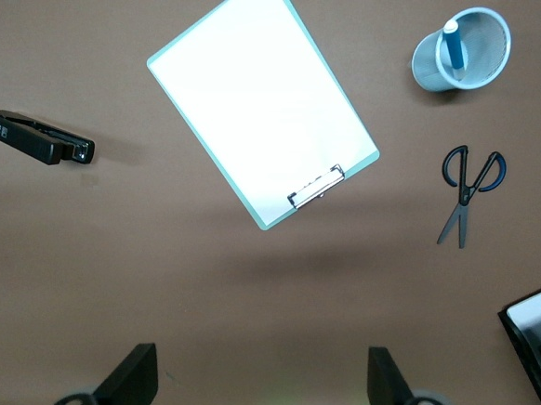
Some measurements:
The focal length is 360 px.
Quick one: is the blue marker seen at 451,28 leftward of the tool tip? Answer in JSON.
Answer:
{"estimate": false}
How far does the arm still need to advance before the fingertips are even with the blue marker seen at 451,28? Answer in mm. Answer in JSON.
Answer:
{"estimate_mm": 270}
